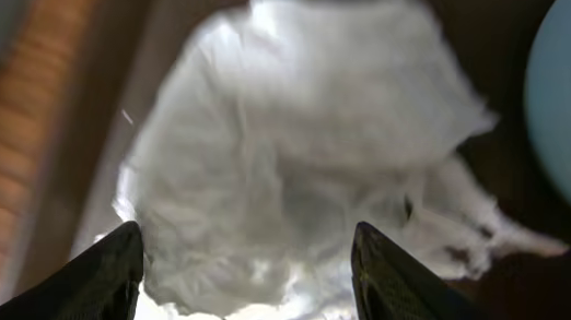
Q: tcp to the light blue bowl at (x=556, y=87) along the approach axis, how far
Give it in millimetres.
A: 23
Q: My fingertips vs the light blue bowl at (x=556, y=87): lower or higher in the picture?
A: lower
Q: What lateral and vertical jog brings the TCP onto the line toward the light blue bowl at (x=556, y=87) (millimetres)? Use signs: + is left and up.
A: (-88, +39)
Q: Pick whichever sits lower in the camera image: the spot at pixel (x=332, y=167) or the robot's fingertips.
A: the robot's fingertips
